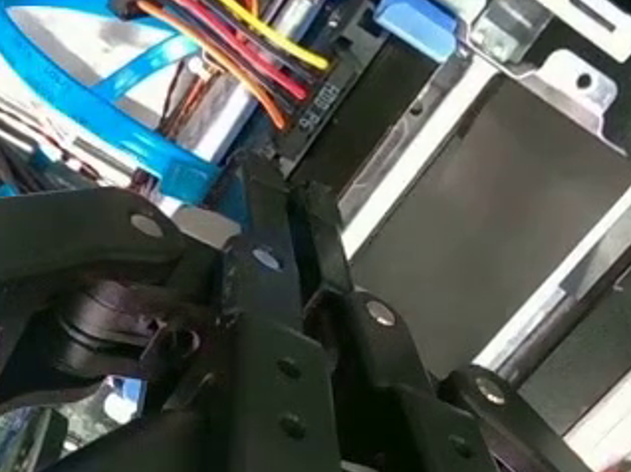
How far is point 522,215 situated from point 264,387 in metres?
0.166

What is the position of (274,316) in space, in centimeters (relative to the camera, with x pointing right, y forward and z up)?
(-0.6, 10.4, -1.1)

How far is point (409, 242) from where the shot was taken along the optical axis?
309mm

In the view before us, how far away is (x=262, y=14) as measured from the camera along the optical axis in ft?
0.731

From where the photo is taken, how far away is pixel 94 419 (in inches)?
14.26

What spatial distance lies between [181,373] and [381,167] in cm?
8.7

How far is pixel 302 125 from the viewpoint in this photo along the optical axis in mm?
165

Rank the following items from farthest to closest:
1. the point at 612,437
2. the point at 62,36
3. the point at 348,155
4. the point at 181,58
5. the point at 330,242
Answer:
the point at 612,437 > the point at 62,36 > the point at 181,58 > the point at 348,155 > the point at 330,242

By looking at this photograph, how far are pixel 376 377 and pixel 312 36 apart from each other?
8.9 centimetres

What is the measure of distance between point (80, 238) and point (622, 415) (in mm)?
375

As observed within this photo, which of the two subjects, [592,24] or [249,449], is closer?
[249,449]

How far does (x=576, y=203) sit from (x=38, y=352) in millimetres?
147

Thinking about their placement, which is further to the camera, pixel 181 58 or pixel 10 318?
pixel 181 58

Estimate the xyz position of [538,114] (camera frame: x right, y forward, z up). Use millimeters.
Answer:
(71, 264, 39)

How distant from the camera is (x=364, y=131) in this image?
0.581ft

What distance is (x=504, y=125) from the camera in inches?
11.26

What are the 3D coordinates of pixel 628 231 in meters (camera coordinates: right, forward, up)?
(0.066, 0.176, 0.001)

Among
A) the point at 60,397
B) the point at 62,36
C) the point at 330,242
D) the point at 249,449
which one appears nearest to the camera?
the point at 249,449

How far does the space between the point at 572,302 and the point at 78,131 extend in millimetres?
166

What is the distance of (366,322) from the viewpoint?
123mm

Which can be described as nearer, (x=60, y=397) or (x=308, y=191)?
(x=60, y=397)

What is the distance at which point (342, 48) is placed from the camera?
166mm

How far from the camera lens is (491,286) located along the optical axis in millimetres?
232
